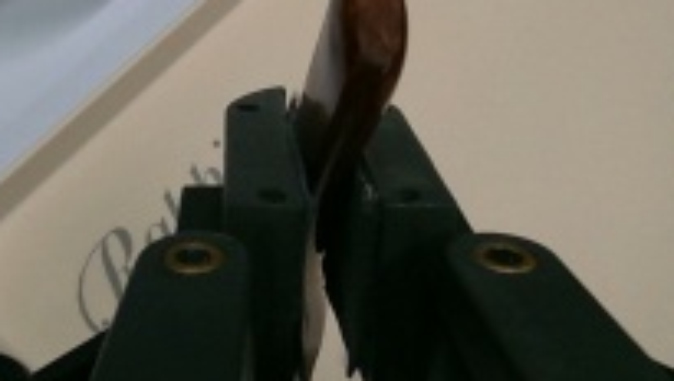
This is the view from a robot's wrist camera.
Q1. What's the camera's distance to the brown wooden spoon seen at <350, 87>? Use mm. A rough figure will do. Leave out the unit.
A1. 85

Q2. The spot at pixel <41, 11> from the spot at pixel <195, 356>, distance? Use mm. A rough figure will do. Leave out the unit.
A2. 238

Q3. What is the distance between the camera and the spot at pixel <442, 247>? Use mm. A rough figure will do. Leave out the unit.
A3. 84

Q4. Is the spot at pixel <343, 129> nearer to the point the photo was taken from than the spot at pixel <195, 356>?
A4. no

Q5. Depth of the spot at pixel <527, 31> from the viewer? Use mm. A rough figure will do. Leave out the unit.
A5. 308

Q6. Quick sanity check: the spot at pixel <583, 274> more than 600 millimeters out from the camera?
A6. no

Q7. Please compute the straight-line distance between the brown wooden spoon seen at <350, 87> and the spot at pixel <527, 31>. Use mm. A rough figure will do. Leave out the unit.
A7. 243

